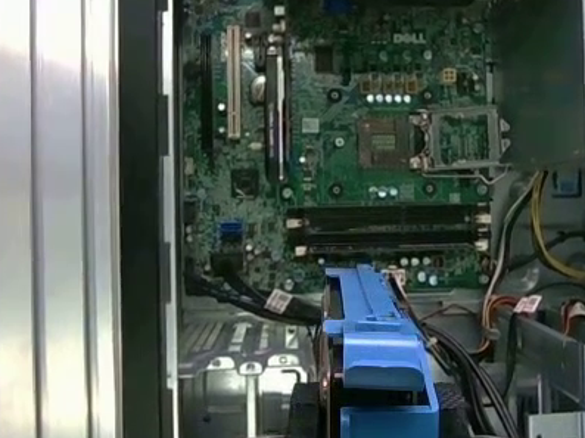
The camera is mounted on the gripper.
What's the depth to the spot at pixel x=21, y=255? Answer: 48cm or so.
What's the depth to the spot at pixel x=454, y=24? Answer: 46cm or so.
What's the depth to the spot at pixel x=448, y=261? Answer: 46cm or so.
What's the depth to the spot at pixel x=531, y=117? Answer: 40cm or so.
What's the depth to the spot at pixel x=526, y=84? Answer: 40cm or so.
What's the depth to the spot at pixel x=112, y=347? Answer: 48cm or so.
